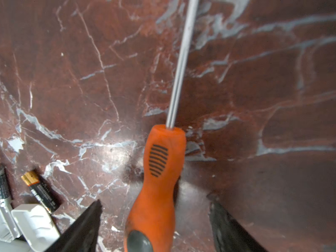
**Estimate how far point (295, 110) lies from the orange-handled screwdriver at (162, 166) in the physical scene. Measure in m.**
0.070 m

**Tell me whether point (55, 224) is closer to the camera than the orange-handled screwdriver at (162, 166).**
no

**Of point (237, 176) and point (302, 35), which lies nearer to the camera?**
point (302, 35)

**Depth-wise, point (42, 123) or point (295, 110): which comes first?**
point (295, 110)

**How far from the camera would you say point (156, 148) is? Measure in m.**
0.073 m

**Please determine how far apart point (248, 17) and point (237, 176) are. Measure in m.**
0.077 m

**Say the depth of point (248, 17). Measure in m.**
0.068 m

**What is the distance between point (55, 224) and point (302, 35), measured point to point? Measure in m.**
0.239 m

